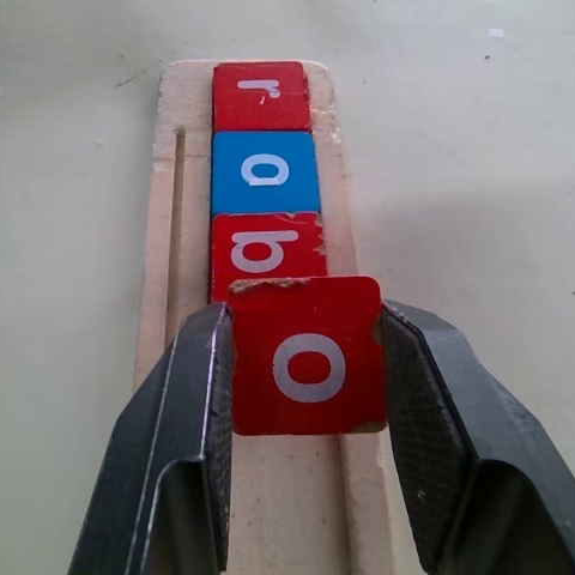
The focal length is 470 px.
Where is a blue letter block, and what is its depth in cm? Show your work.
Position in the image: (265, 170)
Endpoints: (212, 173), (316, 173)
Apparent size = 316 - 212 = 104 px
Actual size ≈ 3.2 cm
Distance from the camera = focal length × actual size / apparent size = 470 × 3.2 / 104 = 14.5 cm
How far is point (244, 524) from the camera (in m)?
0.111
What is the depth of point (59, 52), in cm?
18.3
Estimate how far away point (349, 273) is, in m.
0.139
